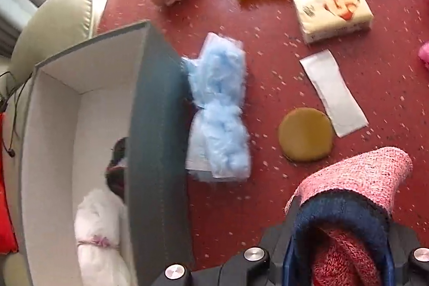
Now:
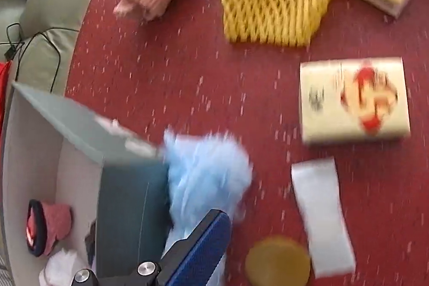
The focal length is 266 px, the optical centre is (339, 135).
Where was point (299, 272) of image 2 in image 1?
[324, 130]
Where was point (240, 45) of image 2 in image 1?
[247, 1]
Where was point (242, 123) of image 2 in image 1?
[259, 42]
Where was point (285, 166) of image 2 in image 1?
[296, 61]
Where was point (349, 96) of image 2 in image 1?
[329, 5]
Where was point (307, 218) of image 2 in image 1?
[320, 91]
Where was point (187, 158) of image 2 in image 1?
[228, 53]
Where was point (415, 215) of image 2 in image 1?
[397, 75]
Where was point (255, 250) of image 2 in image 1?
[285, 123]
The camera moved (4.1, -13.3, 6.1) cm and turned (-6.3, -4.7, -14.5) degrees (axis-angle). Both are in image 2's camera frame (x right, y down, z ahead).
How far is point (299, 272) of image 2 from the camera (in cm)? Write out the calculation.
In image 1: (324, 130)
Lens distortion: too large to triangulate
Estimated depth ≈ 17.9 cm
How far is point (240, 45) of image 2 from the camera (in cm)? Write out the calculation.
In image 1: (247, 1)
Lens distortion: too large to triangulate
Estimated depth ≈ 20.0 cm
